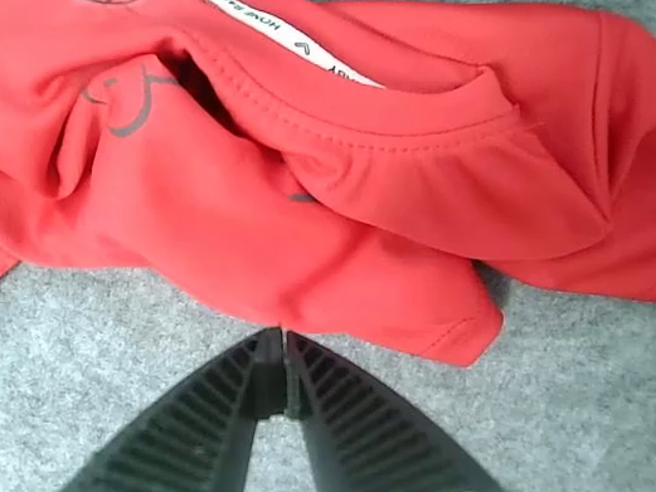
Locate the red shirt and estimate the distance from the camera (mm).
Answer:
(292, 183), 165 mm

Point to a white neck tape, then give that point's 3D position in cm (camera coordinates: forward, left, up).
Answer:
(247, 20), at (16.2, 2.3, 6.4)

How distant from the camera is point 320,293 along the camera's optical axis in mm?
184

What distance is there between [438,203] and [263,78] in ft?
0.203

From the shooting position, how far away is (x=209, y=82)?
15.7 cm

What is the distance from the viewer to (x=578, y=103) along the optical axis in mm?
172

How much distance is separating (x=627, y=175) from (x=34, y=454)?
0.832 feet

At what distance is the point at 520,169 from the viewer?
16.8 cm

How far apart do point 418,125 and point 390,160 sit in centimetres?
1.3

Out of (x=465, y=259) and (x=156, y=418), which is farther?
(x=465, y=259)

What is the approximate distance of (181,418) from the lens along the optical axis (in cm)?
9.9

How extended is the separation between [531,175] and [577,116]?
0.077 ft

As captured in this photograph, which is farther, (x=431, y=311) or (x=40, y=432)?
(x=40, y=432)

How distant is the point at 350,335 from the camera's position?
204 mm

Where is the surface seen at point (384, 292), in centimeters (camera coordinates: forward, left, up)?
(18.3, -1.8, -1.5)

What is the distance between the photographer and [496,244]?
0.581 ft

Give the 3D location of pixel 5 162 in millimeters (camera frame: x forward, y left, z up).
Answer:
(173, 99, 25)

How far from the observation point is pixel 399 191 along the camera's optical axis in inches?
6.52

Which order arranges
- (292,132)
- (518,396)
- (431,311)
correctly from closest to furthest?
(292,132) < (431,311) < (518,396)
